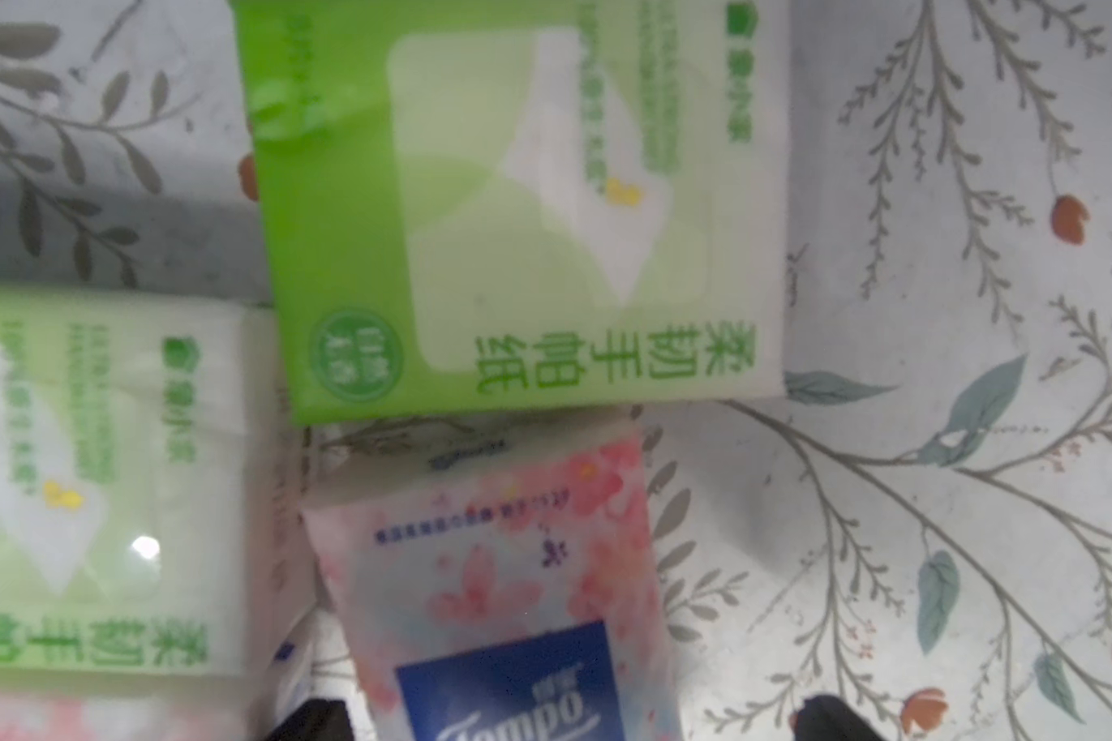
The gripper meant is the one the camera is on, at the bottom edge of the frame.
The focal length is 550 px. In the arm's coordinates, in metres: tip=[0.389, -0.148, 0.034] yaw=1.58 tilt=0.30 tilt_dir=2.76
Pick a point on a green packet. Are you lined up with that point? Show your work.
Green packet: pixel (524, 151)
Spot straight below the gripper: (563, 725)
Gap right in the image ≈ -0.005 m
Gap up in the image ≈ 0.085 m
Image right, in the arm's axes = (cos(yaw), sin(yaw)) = (cos(1.58), sin(1.58)) = (-0.009, 1.000)
Image up, in the arm's axes = (-sin(yaw), cos(yaw)) = (-1.000, -0.009)
Move = gap right × image right + gap up × image up = -0.005 × (-0.009, 1.000) + 0.085 × (-1.000, -0.009) = (-0.085, -0.006) m
Goal = tip + move = (0.389, -0.148) + (-0.085, -0.006) = (0.304, -0.154) m
Length of the move = √((-0.085)² + (-0.006)²) = 0.085 m
Lined up (within 0.02 m)? 0.085 ≥ 0.02, so no
